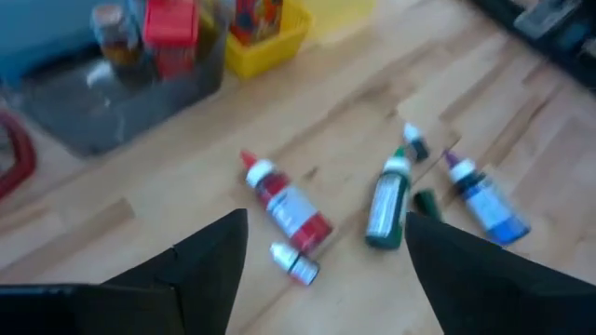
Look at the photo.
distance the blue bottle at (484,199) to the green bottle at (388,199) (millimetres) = 113
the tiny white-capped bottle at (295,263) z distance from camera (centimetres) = 26.7
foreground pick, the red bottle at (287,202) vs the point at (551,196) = red bottle at (287,202)
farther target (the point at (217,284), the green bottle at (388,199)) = green bottle at (388,199)
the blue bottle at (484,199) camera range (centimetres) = 32.0
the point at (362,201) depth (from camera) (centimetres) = 32.6
